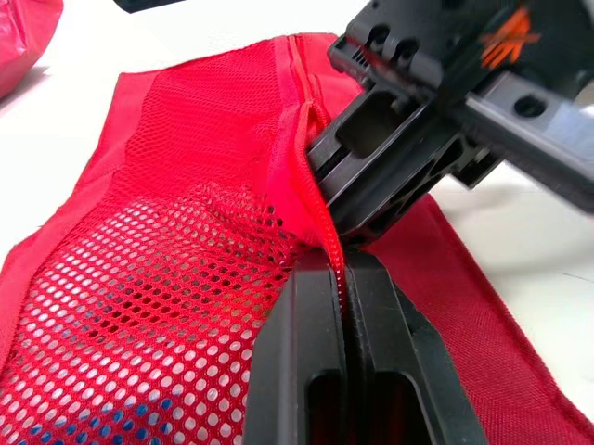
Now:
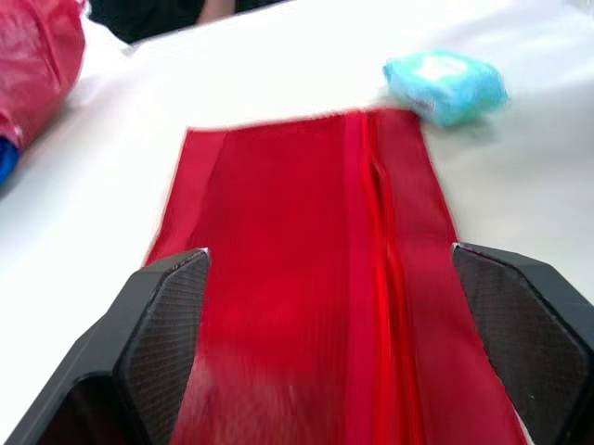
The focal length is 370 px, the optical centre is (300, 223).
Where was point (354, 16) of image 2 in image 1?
out of view
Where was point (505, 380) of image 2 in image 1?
on the gripper
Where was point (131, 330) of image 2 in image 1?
on the gripper
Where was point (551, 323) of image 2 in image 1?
on the gripper
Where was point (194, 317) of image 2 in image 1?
on the gripper
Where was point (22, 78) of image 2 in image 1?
out of view
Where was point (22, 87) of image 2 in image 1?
out of view
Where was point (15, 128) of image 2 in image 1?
out of view
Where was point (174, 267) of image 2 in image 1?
on the gripper
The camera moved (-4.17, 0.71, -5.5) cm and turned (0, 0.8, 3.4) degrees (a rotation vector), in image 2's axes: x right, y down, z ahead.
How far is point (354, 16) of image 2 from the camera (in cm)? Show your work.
Same point in image 1: out of view, so can't triangulate
Depth by eye ~ 42.2 cm
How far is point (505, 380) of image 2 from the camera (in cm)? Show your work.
Same point in image 1: it moves with the camera, so can't triangulate
Depth by eye ~ 7.9 cm
